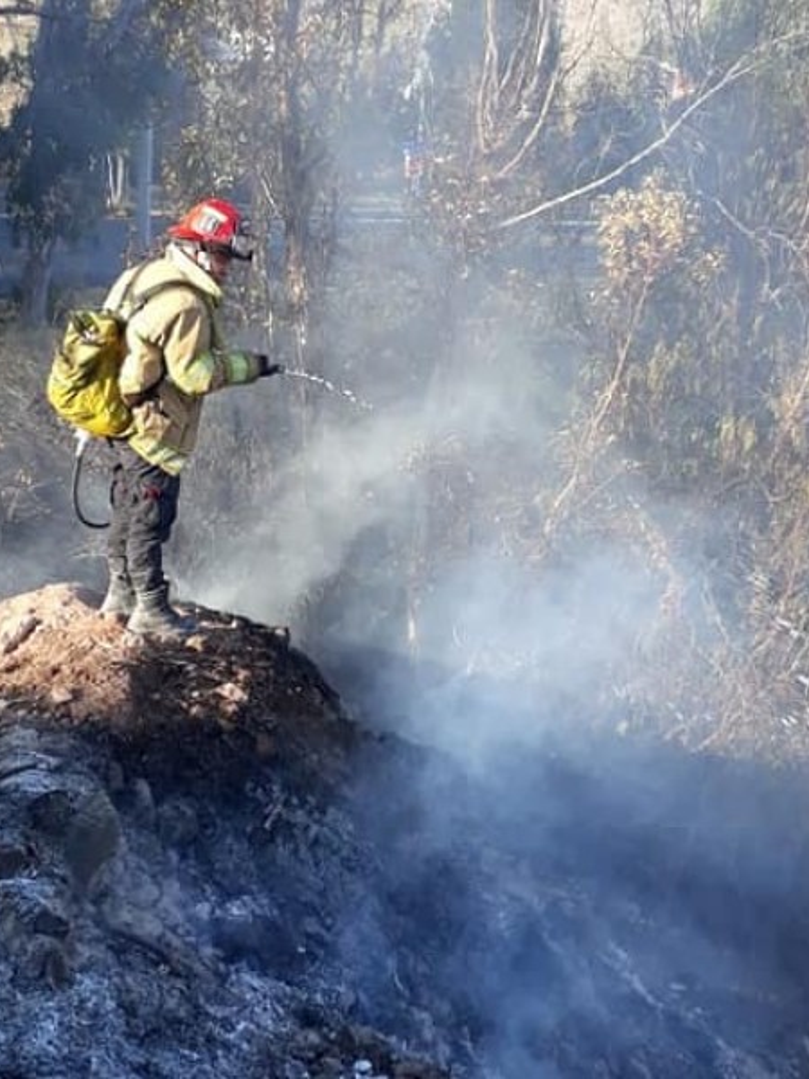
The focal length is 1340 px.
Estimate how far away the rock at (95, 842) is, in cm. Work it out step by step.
Edges: (110, 800), (73, 881)
True size: about 28.2 cm
Size in the image = sqrt((110 - 73)^2 + (881 - 800)^2) = 89 px
Depth = focal length * true size / size in the image = 1340 * 28.2 / 89 = 424.6 cm
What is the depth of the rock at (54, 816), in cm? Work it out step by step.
Edges: (27, 811), (75, 811)
True size: about 15.1 cm
Size in the image = 75 - 27 = 48 px
Depth = focal length * true size / size in the image = 1340 * 15.1 / 48 = 421.5 cm
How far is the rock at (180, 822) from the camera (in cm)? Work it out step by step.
Edges: (178, 798), (178, 846)
True size: about 16.3 cm
Size in the image = 846 - 798 = 48 px
Depth = focal length * true size / size in the image = 1340 * 16.3 / 48 = 455.0 cm
